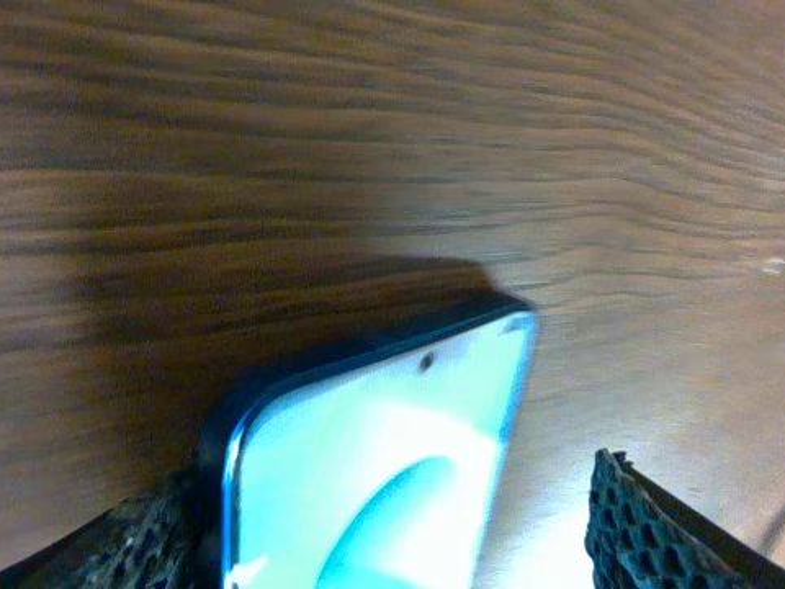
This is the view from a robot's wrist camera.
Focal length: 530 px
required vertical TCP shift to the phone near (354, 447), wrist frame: 10 mm up
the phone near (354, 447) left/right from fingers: 10 mm to the left
